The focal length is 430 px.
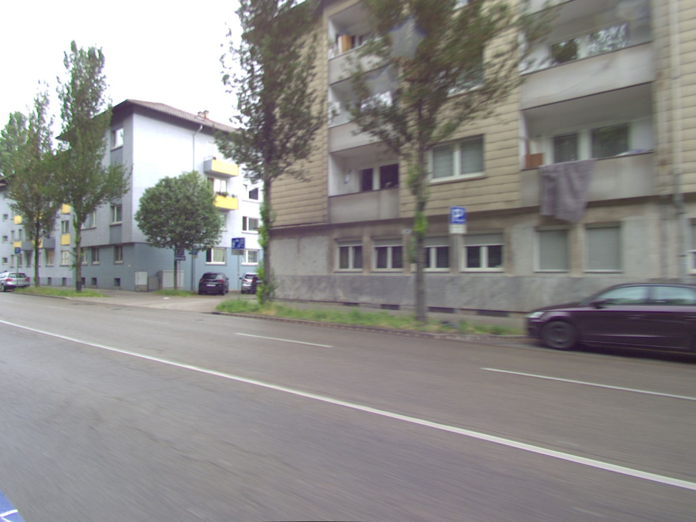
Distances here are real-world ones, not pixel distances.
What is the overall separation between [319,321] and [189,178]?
1808 cm

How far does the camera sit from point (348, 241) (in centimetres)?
1836

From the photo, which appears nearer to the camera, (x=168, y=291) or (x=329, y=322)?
(x=329, y=322)

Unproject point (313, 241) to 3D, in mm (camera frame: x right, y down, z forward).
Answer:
(-1550, -860, 19220)

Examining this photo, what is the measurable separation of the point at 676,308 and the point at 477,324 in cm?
409

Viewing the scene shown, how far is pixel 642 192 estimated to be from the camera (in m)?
12.4

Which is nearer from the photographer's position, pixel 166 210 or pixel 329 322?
pixel 329 322

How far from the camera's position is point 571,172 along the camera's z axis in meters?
13.2

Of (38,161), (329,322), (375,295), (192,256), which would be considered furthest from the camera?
(192,256)

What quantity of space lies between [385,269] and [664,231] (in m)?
8.57

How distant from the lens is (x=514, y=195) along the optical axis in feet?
46.1

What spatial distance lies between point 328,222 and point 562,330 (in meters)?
11.2

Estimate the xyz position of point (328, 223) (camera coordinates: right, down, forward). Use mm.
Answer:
(-869, -1555, 18741)

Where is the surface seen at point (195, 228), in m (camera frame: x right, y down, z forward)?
(-10.01, -2.06, 27.83)

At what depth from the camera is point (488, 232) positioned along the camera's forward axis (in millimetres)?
14980

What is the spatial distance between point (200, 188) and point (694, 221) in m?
23.8

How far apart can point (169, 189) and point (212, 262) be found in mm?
8943

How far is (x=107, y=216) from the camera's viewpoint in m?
30.7

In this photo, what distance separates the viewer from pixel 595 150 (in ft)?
46.5

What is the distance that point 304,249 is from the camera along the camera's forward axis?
19541 mm

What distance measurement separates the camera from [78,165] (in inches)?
941

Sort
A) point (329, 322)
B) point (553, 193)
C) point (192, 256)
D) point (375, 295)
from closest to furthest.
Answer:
point (329, 322), point (553, 193), point (375, 295), point (192, 256)
